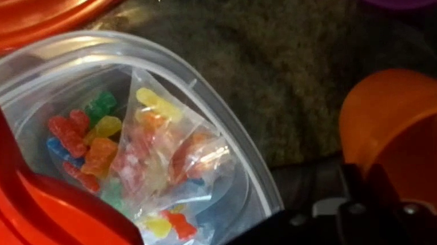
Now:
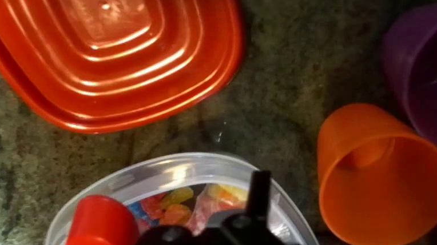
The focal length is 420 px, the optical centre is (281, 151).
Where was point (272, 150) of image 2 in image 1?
[209, 65]
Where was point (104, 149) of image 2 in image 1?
hidden
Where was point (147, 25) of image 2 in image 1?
out of view
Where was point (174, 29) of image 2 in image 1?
out of view
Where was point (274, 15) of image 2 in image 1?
out of view
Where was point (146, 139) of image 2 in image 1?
hidden
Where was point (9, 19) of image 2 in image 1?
out of view
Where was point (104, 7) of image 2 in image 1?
out of view
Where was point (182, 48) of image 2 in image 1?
out of view
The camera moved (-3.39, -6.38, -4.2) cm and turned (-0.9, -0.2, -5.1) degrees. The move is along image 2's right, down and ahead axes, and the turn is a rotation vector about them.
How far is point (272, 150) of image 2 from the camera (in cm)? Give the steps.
Same point in image 1: (209, 65)
Lens distortion: small
Corrected for the turn = (209, 65) rotated by (0.9, 0.2, 5.1) degrees = (219, 52)
Disparity in y = 52 - 150 = -98 px
Pixels from centre = 52 - 151 = -99 px
Depth = (focal length * move down - pixels from centre * move ahead) / disparity = (420 * (-6.38) - (-99) * (-4.2)) / (-98) = (-2679.6 - 415.8) / (-98) = -3095.4 / (-98) = 31.6 cm
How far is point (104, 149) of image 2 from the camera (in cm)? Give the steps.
Same point in image 1: hidden, so can't triangulate
Depth ~ 30.7 cm
